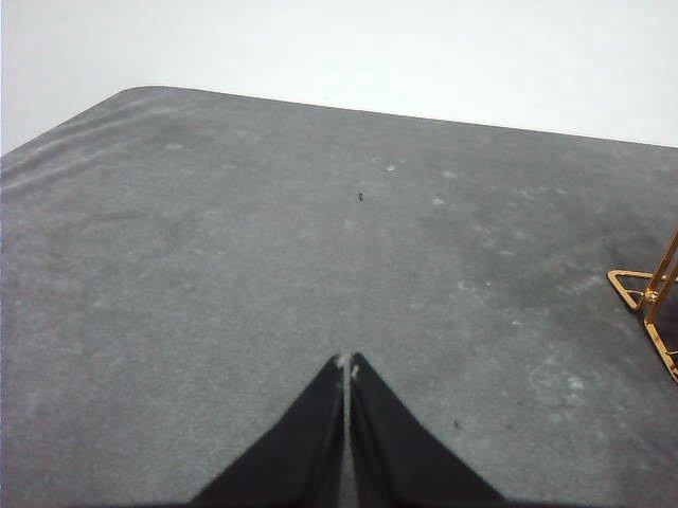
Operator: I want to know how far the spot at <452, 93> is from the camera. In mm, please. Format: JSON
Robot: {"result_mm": 693}
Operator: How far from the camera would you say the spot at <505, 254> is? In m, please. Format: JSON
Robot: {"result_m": 0.404}
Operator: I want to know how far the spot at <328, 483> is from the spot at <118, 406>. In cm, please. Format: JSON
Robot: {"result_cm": 19.1}
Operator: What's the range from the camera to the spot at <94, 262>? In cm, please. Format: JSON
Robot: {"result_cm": 33.6}
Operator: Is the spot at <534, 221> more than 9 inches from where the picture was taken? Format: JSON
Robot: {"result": true}
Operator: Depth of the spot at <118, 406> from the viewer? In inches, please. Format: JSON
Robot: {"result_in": 9.6}
